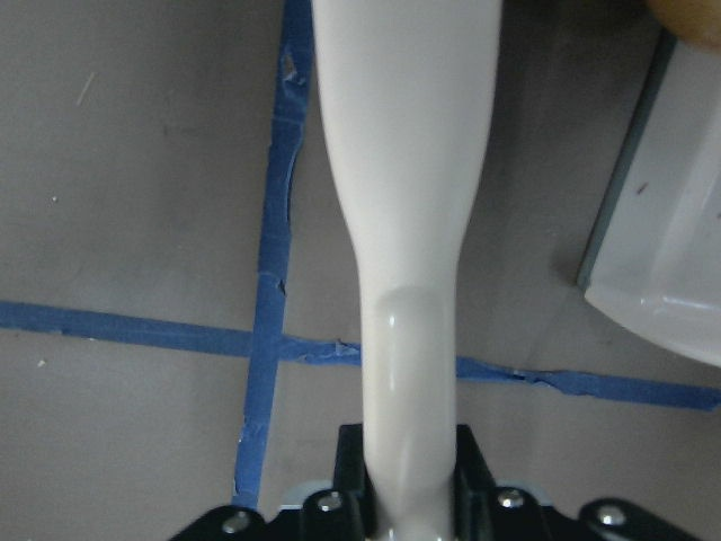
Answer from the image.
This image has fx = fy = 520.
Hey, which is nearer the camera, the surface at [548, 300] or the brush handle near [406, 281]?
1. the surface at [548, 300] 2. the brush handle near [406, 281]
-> 2
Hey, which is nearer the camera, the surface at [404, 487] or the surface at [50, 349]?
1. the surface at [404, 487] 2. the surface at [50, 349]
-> 1
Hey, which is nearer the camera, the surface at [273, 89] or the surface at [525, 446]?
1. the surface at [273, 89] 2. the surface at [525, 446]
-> 1
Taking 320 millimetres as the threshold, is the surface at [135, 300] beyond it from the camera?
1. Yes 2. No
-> 2
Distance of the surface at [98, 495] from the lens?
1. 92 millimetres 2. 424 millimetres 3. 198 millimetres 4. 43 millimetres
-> 3
